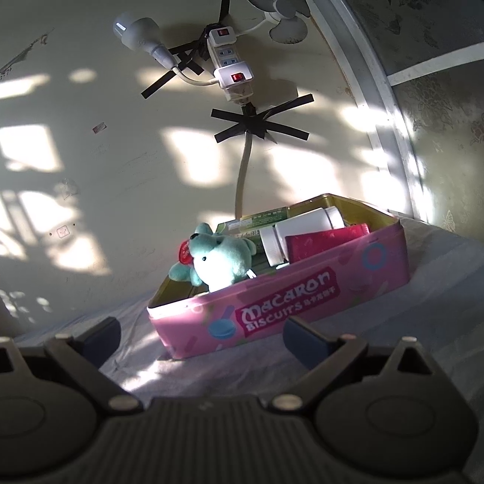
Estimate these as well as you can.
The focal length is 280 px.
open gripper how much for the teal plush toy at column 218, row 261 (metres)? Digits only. 0.067
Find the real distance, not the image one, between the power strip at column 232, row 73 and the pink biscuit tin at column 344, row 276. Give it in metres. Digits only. 0.425
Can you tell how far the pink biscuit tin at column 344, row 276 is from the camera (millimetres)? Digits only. 259
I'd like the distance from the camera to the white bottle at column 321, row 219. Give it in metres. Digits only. 0.319
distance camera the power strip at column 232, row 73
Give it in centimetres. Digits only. 44.6
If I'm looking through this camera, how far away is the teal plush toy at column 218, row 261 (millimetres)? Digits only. 340
